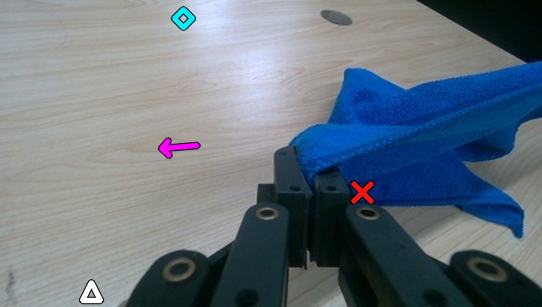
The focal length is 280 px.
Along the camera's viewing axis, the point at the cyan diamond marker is 13 inches out.
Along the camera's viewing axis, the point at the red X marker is 7 inches out.
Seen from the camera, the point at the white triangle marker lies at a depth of 5 inches.
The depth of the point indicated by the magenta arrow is 8 inches.
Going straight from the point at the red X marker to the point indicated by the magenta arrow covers 6 inches.
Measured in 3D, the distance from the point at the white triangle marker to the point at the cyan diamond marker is 11 inches.
